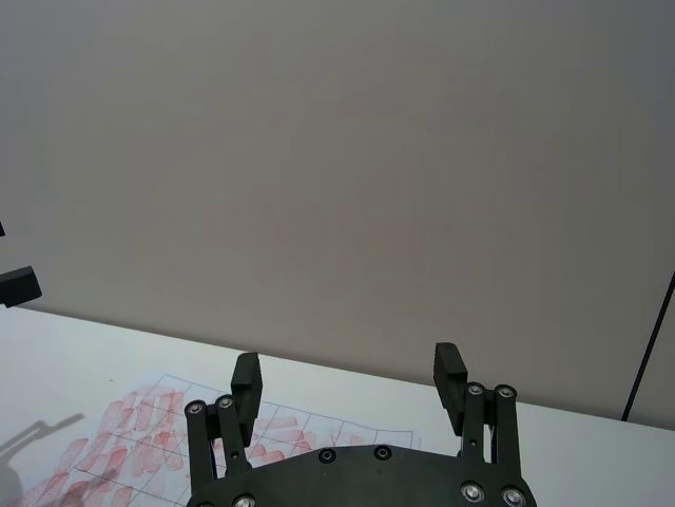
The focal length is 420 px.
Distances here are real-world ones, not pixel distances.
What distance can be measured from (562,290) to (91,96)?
0.478 m

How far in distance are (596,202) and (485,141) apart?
0.099 meters

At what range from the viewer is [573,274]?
35.0 cm

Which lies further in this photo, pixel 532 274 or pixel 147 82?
pixel 147 82

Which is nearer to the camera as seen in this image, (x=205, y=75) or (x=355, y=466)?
(x=355, y=466)

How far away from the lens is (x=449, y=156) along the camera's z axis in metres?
0.339

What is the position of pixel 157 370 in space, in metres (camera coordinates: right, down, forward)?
(-0.191, 0.124, 0.442)

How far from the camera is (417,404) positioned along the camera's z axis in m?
0.404

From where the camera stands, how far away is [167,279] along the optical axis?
47.2 centimetres

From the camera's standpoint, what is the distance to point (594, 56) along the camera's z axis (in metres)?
0.287

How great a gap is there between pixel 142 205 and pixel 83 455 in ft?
0.791

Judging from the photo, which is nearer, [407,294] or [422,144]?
[422,144]

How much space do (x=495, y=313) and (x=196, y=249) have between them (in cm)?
30.9

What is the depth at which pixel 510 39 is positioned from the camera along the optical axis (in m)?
0.296

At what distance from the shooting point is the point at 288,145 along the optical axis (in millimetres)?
372

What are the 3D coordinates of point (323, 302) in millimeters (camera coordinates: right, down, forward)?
(-13, 50, 428)

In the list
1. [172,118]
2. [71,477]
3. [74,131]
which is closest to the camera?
[71,477]

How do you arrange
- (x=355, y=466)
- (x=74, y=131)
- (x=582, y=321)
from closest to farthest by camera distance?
(x=355, y=466) < (x=582, y=321) < (x=74, y=131)

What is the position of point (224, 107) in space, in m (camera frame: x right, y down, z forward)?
(-0.101, -0.132, 0.374)

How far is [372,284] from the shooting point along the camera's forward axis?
15.96 inches

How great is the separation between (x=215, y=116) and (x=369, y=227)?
0.174 m

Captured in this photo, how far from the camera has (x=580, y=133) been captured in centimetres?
30.7

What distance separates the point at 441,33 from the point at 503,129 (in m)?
0.086
